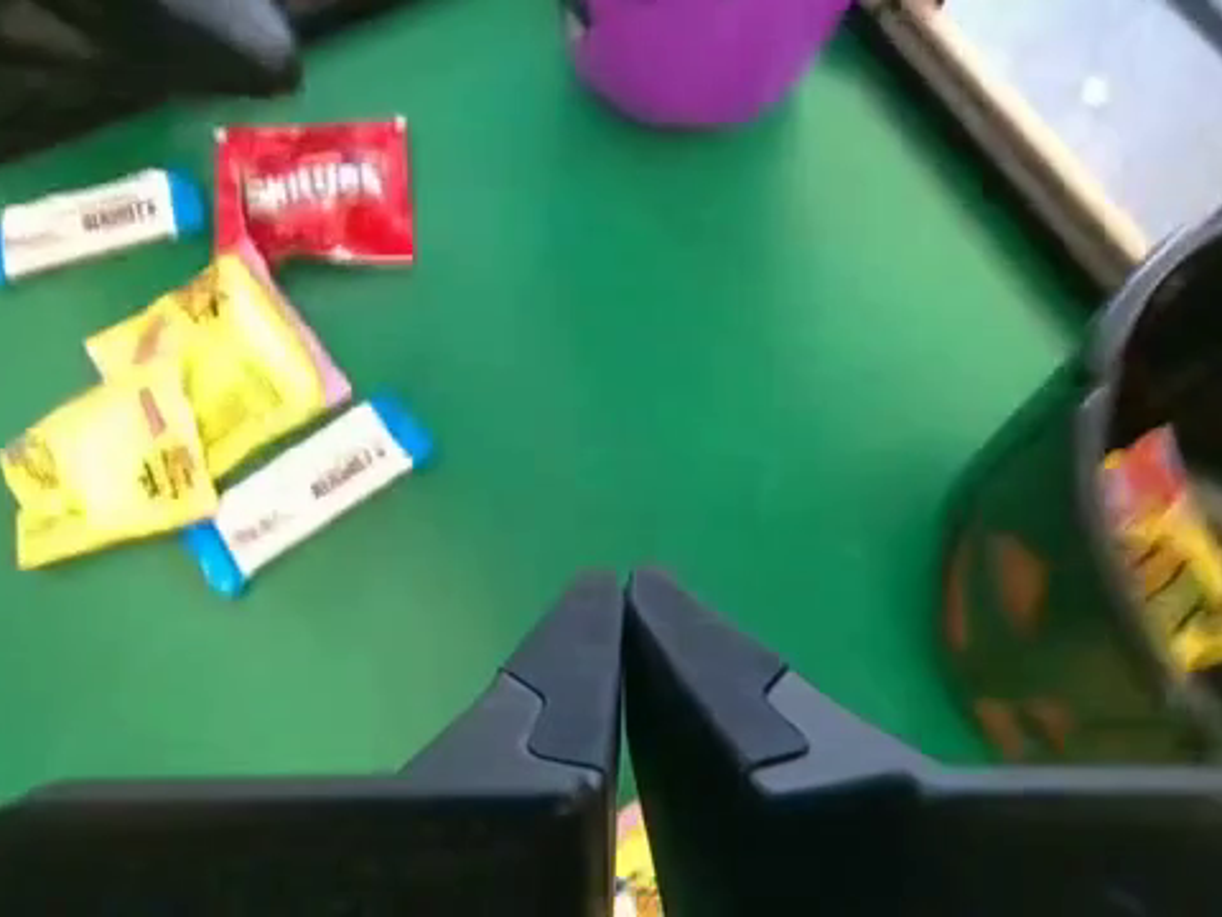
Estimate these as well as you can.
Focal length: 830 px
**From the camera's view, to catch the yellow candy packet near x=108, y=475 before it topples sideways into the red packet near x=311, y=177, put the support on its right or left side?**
Right.

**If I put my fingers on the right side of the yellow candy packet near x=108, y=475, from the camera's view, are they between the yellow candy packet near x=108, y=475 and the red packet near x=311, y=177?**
Yes.

